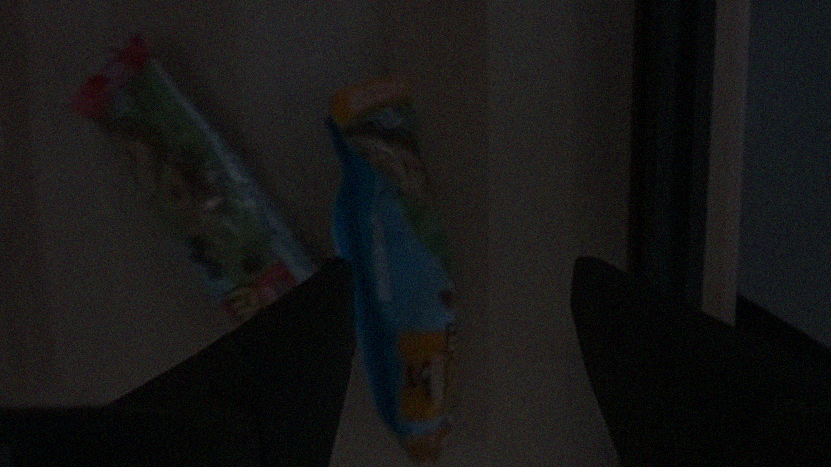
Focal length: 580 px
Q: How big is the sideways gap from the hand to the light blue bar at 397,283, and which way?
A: left by 1.9 centimetres
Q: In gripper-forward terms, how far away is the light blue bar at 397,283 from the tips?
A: 7.3 centimetres
